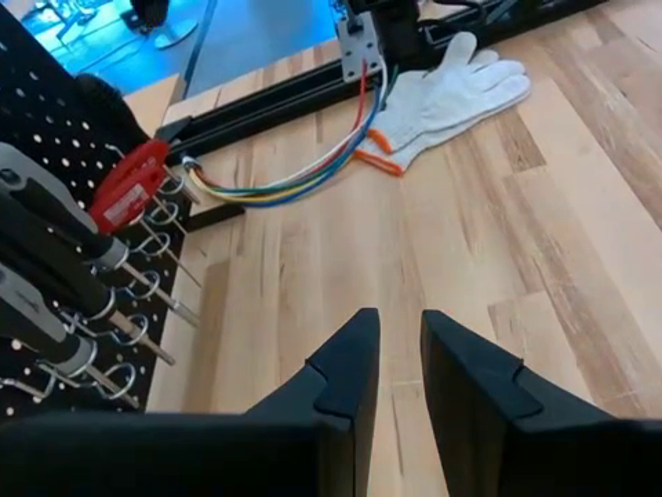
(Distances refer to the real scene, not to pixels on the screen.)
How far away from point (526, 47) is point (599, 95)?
5.01 inches

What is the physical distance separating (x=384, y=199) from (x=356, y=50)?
0.719 ft

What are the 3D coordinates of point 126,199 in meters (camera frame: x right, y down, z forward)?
(-0.154, -0.037, 0.348)

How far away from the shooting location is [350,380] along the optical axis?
0.069 metres

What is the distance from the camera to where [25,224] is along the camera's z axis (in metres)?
0.251

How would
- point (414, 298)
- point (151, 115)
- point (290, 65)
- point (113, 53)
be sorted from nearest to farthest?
point (414, 298) → point (290, 65) → point (151, 115) → point (113, 53)

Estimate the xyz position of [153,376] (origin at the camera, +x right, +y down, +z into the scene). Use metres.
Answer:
(-0.162, 0.117, 0.419)

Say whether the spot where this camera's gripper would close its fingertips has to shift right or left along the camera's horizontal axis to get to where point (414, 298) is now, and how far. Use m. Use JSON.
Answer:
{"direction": "right", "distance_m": 0.051}

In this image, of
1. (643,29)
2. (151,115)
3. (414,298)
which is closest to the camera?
(414,298)

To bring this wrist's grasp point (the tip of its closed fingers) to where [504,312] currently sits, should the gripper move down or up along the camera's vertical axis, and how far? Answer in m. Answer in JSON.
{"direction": "down", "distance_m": 0.027}

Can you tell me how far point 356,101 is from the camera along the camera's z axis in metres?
0.566

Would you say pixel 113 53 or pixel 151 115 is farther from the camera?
pixel 113 53

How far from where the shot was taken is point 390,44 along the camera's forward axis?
52.3cm

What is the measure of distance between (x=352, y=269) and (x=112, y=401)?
0.214 meters

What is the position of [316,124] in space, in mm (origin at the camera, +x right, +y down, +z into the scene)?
(-17, -156, 569)

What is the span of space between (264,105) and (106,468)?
2.081 ft

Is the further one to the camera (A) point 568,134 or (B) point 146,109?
(B) point 146,109

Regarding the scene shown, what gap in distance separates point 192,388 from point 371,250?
7.80 inches

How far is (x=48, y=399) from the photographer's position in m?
0.301

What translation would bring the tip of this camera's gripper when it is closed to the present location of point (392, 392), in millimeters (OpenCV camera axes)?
(27, 84, 211)

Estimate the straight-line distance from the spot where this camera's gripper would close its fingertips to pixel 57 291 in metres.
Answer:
0.243

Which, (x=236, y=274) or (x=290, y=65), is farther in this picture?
(x=290, y=65)

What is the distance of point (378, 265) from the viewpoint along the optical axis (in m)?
0.394

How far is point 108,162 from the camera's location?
41.1 cm

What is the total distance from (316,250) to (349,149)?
12.8 centimetres

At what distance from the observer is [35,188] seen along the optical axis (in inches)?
10.74

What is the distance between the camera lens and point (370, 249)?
1.345ft
